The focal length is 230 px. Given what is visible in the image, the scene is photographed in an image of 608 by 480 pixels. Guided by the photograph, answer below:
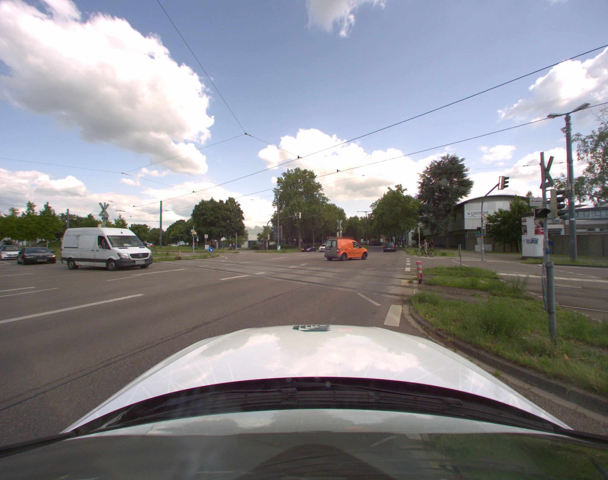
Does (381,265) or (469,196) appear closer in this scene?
(381,265)

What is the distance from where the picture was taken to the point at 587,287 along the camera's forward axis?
24.3ft

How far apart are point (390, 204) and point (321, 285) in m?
42.2

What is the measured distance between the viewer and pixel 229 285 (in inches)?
312

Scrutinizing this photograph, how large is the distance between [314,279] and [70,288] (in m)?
8.46

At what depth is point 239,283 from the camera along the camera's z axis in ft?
27.2

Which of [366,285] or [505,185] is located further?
[505,185]

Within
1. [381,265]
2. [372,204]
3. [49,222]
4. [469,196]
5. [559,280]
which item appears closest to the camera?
[559,280]

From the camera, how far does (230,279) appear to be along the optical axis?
925 centimetres

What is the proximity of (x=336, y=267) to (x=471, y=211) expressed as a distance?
39155 mm

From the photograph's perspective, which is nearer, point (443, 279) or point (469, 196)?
point (443, 279)

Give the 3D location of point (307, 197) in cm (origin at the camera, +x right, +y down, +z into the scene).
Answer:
(-14, -881, 4964)

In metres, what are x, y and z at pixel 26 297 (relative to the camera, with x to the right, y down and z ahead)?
(-7.94, 1.64, 6.41)

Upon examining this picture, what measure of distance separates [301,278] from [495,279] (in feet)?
25.5

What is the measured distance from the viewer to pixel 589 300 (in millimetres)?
5810

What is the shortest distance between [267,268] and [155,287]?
6638 mm

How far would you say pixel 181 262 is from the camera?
19012 millimetres

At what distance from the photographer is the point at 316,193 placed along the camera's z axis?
167 ft

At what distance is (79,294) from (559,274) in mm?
18366

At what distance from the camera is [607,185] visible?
2173cm

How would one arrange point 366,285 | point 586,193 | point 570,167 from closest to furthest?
point 366,285 < point 570,167 < point 586,193

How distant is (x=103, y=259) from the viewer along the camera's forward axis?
512 inches

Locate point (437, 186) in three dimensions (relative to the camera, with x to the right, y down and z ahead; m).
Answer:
(23.71, -9.52, 41.88)
